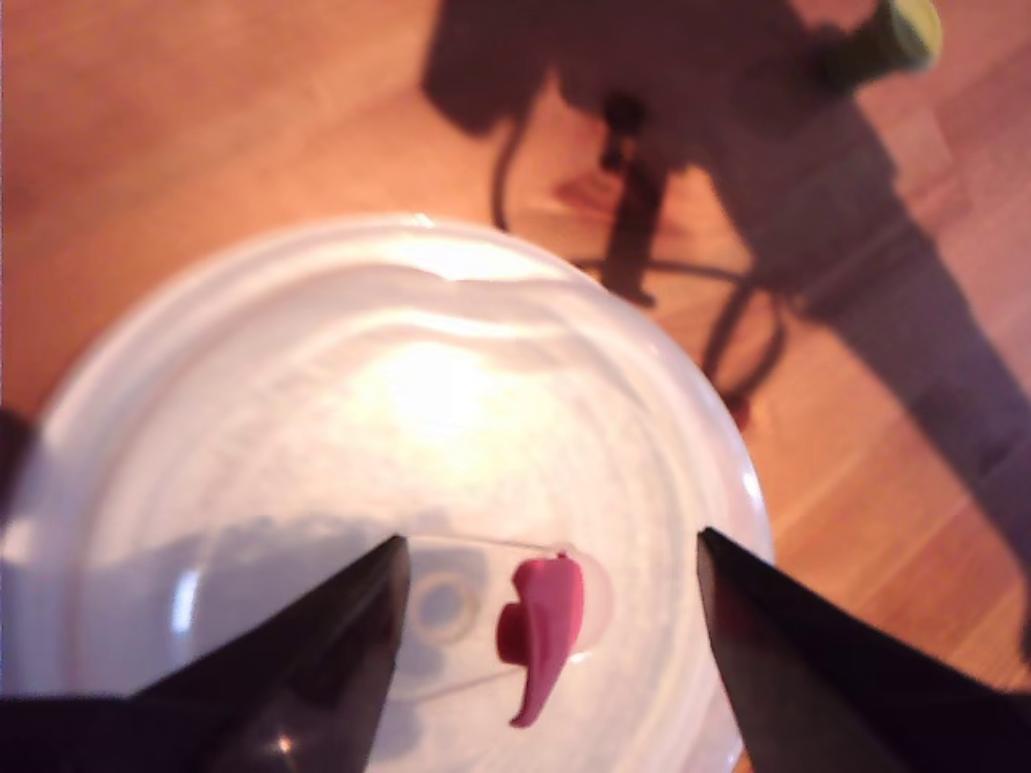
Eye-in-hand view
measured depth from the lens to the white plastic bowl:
19.2 cm
